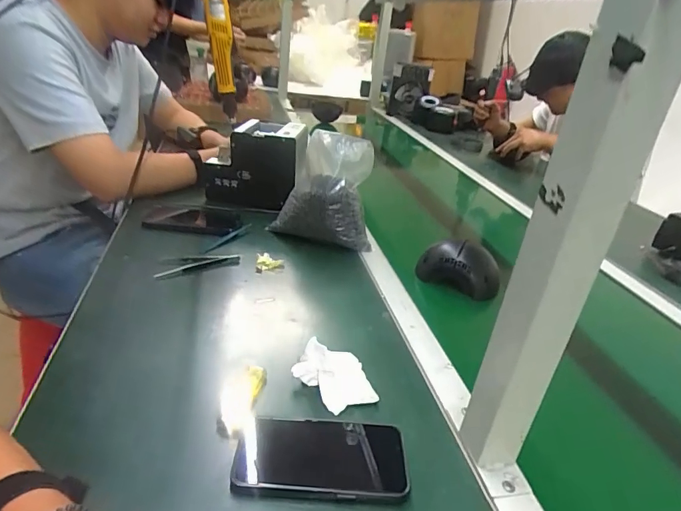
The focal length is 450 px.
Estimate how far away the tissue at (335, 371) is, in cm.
46.0
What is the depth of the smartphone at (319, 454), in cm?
38.9
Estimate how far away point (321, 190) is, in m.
0.70
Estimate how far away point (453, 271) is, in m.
0.67
